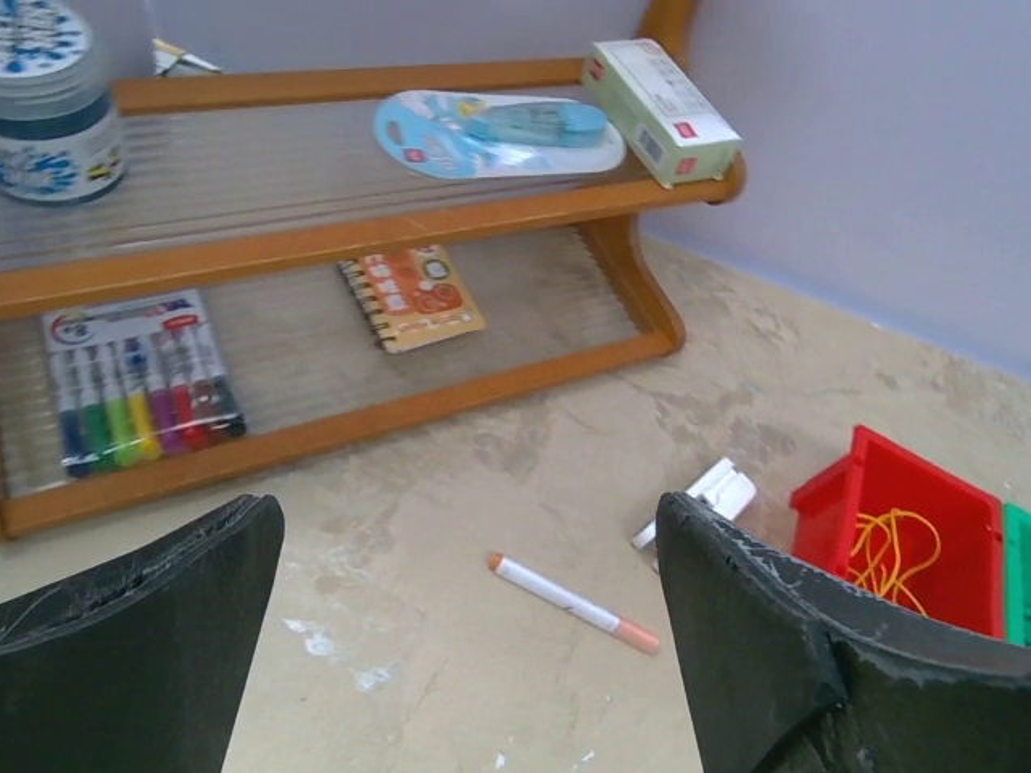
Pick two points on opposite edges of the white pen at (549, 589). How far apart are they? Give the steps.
True size ≈ 12.6 cm
Edges: (488, 557), (658, 648)
Size in pixels = √((658 − 488)² + (648 − 557)²) = 193 px
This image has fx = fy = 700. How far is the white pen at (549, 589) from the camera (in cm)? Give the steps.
Distance from the camera = focal length × true size ÷ size in pixels = 700 × 12.6 ÷ 193 = 45.7 cm
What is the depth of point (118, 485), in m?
0.40
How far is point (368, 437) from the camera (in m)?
0.46
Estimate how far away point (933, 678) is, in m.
0.06
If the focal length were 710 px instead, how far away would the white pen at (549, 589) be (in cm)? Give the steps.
Distance from the camera = focal length × true size ÷ size in pixels = 710 × 12.6 ÷ 193 = 46.4 cm
